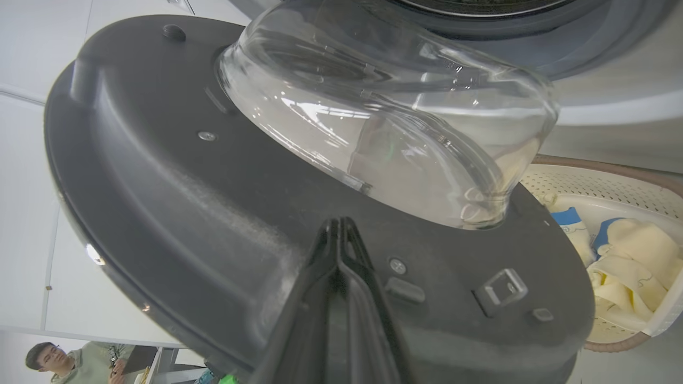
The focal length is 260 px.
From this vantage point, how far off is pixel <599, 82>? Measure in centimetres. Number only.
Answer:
26.0
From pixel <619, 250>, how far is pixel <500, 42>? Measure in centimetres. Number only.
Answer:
33.8
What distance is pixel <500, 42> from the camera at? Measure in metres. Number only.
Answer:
0.314
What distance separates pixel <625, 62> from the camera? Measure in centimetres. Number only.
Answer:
21.0
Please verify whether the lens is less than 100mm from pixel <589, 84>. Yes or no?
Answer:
no
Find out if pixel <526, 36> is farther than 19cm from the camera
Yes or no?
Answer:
yes
